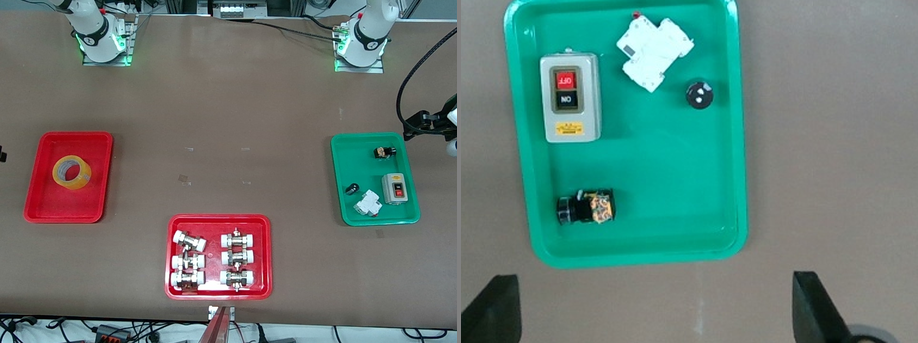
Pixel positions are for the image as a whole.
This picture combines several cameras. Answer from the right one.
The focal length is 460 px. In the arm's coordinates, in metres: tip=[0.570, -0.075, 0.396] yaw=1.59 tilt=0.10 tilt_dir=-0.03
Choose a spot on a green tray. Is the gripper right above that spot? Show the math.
Green tray: at (732, 173)
Where the gripper would land: (680, 97)
Error right in the image ≈ 0.060 m
Error up in the image ≈ -0.087 m
Image right, in the arm's axes = (cos(yaw), sin(yaw)) = (cos(1.59), sin(1.59)) = (-0.019, 1.000)
Image up, in the arm's axes = (-sin(yaw), cos(yaw)) = (-1.000, -0.019)
Move = error right · image right + error up · image up = 0.060 · (-0.019, 1.000) + (-0.087) · (-1.000, -0.019) = (0.086, 0.062) m
New position = tip + move = (0.570, -0.075) + (0.086, 0.062) = (0.656, -0.013) m
Length of the move = √(0.086² + 0.062²) = 0.106 m
Lined up (within 0.02 m)? 0.106 ≥ 0.02, so no
